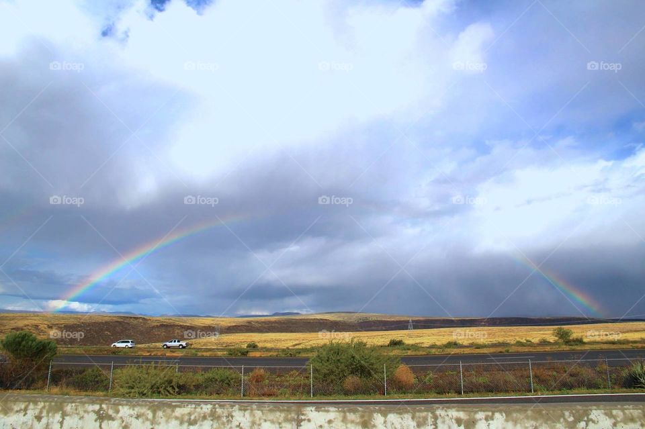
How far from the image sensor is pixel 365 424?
17.7ft

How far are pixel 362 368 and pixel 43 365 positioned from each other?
15652 mm

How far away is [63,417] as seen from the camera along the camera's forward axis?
5.95 meters

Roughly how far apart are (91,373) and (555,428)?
74.6 ft

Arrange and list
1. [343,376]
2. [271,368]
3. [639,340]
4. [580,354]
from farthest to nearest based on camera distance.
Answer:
[639,340] > [580,354] > [271,368] > [343,376]

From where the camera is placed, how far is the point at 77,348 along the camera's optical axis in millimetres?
64812

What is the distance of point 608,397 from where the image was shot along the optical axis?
16734mm

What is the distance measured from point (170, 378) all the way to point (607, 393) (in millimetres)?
17324

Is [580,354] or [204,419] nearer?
[204,419]

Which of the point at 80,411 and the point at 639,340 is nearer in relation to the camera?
the point at 80,411

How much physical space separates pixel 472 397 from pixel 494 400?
899 millimetres

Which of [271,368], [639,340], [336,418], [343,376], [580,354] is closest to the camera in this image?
[336,418]

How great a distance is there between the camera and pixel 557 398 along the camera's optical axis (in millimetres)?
16922

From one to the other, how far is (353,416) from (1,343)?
23726 mm

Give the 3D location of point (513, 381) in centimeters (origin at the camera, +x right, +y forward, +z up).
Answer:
(865, 2016, -757)

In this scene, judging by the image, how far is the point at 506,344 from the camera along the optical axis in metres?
56.7

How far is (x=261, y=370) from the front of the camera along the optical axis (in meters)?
24.4

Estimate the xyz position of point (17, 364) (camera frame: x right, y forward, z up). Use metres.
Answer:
(-14.22, 20.78, -6.99)

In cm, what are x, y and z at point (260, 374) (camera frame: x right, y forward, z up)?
(-323, 2317, -832)

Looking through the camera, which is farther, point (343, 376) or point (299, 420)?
point (343, 376)

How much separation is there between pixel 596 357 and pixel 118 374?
118 feet

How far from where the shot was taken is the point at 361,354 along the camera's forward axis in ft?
66.3

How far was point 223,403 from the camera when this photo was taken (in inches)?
221
